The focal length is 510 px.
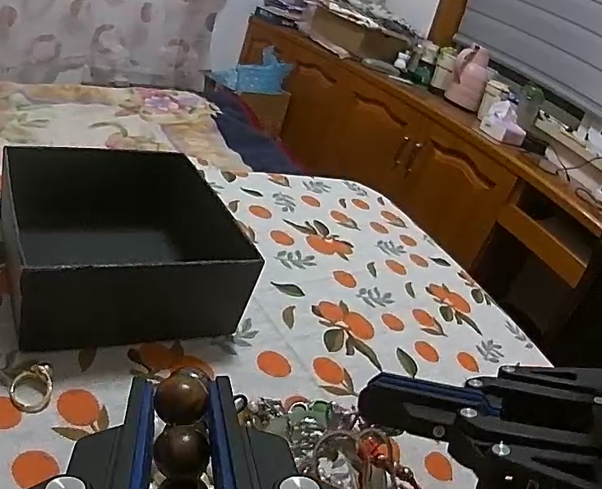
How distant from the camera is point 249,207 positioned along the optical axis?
44.6 centimetres

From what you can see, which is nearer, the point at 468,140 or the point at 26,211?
the point at 26,211

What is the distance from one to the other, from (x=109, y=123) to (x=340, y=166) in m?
0.934

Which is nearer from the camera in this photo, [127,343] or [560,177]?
[127,343]

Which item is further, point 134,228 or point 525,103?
point 525,103

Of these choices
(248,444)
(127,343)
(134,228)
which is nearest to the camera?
(248,444)

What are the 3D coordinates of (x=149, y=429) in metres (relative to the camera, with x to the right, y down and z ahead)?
(-0.030, 0.038, 0.096)

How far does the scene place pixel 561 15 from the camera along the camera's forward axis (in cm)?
162.3

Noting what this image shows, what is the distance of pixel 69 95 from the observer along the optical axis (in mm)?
1261

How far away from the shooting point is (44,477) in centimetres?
17.7

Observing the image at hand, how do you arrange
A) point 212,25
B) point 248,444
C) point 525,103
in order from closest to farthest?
point 248,444 → point 525,103 → point 212,25

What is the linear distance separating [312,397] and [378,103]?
5.254 feet

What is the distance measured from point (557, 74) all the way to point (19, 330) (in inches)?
78.08

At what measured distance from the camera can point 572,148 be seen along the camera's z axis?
1606 millimetres

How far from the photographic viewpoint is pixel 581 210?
1223mm

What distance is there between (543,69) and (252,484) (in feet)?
6.674

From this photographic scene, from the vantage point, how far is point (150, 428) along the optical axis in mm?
98

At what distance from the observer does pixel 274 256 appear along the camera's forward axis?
0.395 meters

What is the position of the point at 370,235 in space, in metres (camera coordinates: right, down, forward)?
(0.069, -0.009, 0.494)

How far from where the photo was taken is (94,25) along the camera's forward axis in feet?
6.142

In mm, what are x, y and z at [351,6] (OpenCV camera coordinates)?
(236, -918, 1827)

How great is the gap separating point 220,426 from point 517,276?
5.957 feet

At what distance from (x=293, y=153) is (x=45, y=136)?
1202 millimetres
